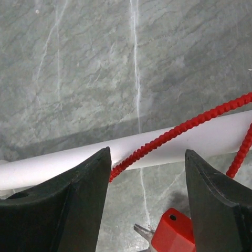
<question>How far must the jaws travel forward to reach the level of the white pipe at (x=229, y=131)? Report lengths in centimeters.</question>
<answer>I'd say 0.8cm.</answer>
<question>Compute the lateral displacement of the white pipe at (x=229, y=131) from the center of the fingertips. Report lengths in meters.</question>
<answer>It's 0.052m to the right.</answer>
